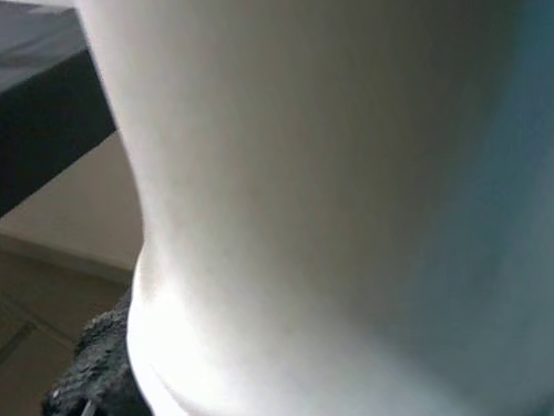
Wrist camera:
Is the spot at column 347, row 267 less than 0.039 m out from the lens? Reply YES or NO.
NO
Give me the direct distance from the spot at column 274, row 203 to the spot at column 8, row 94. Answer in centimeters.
52.5 cm or so.
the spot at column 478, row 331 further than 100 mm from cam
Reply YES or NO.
NO
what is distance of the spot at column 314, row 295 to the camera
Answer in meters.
Maybe 0.076 m.
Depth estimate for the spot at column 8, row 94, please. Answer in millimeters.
I'd say 491 mm.
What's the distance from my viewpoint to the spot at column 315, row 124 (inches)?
Close to 2.5 in.
